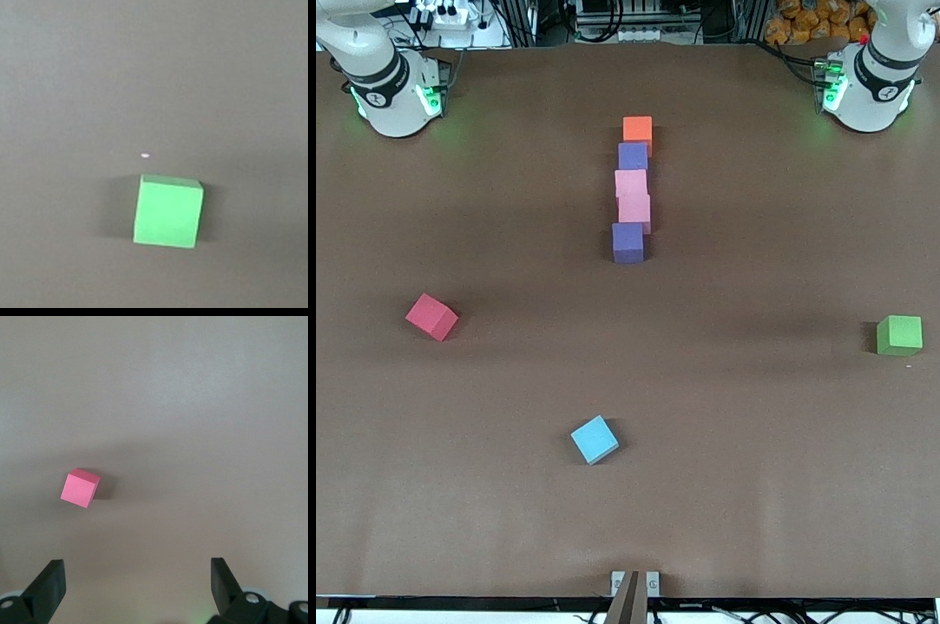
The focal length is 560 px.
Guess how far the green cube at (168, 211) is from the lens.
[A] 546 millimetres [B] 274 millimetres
A
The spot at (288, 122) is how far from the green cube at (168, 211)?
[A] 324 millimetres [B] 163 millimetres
B
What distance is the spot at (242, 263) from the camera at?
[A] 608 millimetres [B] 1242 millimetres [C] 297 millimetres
A
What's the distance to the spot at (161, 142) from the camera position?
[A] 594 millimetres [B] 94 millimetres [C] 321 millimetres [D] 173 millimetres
A
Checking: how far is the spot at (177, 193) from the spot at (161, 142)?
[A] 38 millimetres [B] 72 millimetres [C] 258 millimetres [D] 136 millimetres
B
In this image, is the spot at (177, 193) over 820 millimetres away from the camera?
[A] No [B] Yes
A
